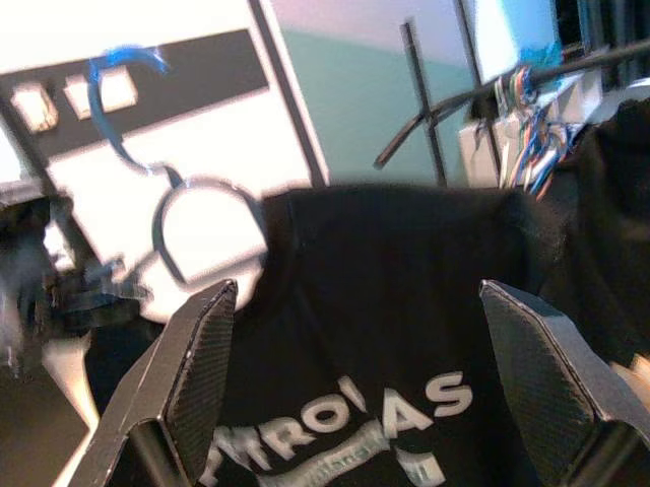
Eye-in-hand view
How far does point (514,325) lie from the point of view of this shot? Reply in plain English.
4 inches or so.
please estimate depth for point (120,434)
Reply in plain English.
It's roughly 3 inches from the lens.
What's the spatial distance between point (206,346) and point (551,409)? Reply in plain English.
Best guess: 3 inches.
Quick one: point (551,409) or point (218,291), which is farther out from the camera? Reply in plain English.
Point (218,291), by depth.
